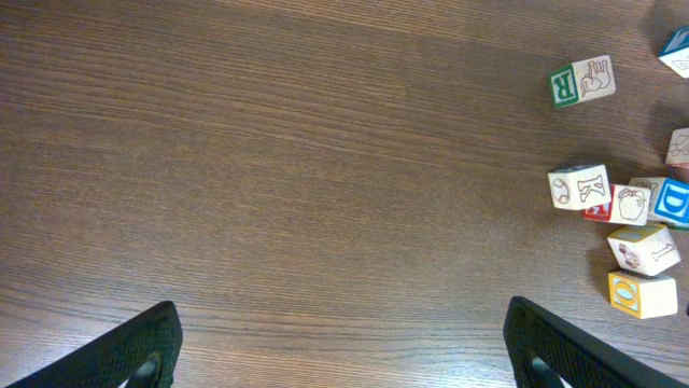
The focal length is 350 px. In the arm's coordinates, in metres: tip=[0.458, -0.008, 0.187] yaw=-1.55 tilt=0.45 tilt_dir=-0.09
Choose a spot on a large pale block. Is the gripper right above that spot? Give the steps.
Large pale block: pixel (642, 294)
Where the gripper would land: (330, 233)
Gap right in the picture ≈ 0.249 m
Gap up in the picture ≈ -0.045 m
Picture right, in the arm's axes = (cos(yaw), sin(yaw)) = (cos(-1.55), sin(-1.55)) = (0.021, -1.000)
Picture up, in the arm's axes = (-sin(yaw), cos(yaw)) = (1.000, 0.021)
Move = gap right × picture right + gap up × picture up = 0.249 × (0.021, -1.000) + (-0.045) × (1.000, 0.021) = (-0.040, -0.250) m
New position = tip + move = (0.458, -0.008) + (-0.040, -0.250) = (0.418, -0.258) m
Length of the move = √((-0.040)² + (-0.250)²) = 0.253 m
Lined up (within 0.02 m)? 0.253 ≥ 0.02, so no
